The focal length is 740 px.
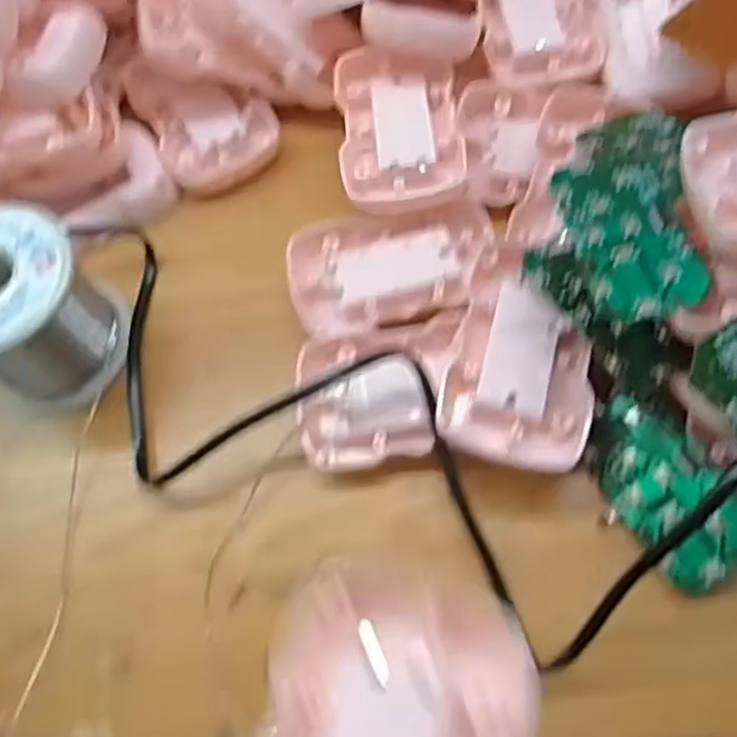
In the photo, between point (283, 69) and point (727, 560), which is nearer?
point (727, 560)

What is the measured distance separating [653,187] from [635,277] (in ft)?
0.138

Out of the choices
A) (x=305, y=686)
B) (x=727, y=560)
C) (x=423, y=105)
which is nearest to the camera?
(x=305, y=686)

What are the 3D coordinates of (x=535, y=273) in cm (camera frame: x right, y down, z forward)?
(6.6, -3.9, 28.5)

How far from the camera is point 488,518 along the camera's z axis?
28.8cm

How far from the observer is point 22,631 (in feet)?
0.961

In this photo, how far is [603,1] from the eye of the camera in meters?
0.323

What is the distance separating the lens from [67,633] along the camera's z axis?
290mm

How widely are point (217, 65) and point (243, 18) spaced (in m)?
0.025

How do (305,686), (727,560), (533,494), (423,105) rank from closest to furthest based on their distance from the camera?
(305,686) → (727,560) → (533,494) → (423,105)

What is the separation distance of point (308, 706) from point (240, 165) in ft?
0.823

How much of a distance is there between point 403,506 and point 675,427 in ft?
0.350

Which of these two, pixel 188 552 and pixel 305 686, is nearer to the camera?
pixel 305 686

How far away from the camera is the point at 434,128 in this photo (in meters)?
0.318

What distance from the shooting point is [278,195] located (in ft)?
1.175

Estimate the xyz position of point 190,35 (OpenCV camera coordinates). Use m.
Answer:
(-0.082, -0.155, 0.333)

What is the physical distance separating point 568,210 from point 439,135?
0.283 ft

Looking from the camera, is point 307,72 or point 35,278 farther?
point 307,72

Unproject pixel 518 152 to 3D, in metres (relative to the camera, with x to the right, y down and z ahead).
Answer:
(0.069, -0.099, 0.325)

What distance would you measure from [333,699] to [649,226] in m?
0.173

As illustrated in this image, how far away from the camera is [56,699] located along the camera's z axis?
281mm

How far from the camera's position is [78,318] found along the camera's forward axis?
30.5cm

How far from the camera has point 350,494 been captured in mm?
295
